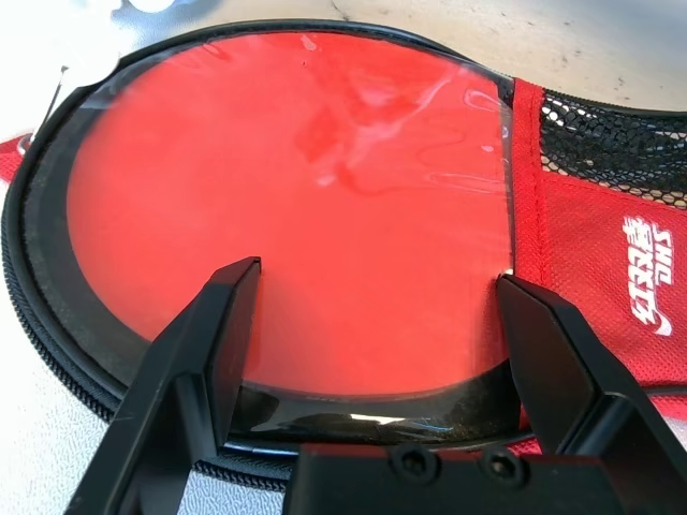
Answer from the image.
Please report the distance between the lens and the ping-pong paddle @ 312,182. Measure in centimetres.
Around 14.7 centimetres
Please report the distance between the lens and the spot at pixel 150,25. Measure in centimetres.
Around 20.5 centimetres
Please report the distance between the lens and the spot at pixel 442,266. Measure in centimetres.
Around 13.6 centimetres
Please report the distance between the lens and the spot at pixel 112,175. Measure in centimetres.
Around 14.0 centimetres
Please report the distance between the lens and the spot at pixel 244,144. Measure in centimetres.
Around 15.2 centimetres
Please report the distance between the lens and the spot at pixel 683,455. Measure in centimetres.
Around 6.7 centimetres
